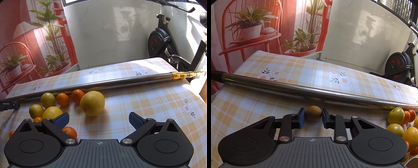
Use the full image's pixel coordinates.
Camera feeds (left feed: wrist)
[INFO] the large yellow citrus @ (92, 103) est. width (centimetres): 5.8
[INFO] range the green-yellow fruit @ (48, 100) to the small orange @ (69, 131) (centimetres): 12.8
